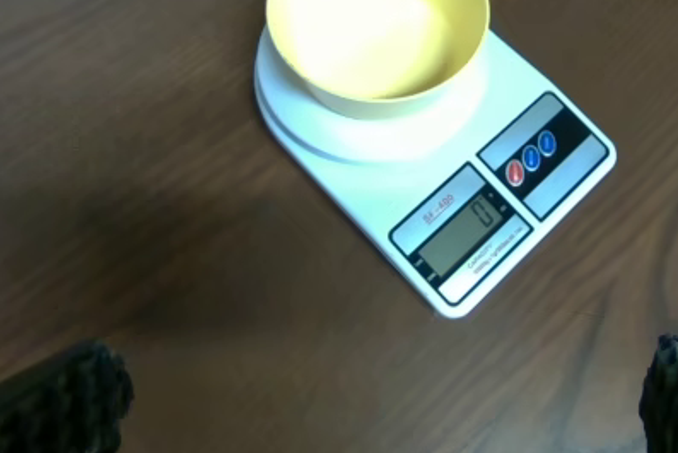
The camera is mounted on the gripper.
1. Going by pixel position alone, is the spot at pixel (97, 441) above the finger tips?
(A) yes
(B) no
B
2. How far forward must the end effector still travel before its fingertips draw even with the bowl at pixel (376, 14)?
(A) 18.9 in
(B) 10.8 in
B
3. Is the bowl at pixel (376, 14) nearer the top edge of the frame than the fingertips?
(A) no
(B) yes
B
